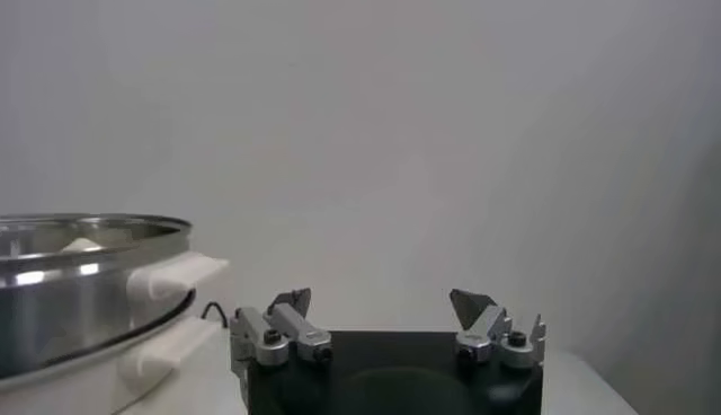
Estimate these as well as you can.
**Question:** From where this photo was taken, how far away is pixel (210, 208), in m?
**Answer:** 0.60

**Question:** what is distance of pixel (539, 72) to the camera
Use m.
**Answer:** 0.53

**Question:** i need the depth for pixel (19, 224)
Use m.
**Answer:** 0.40

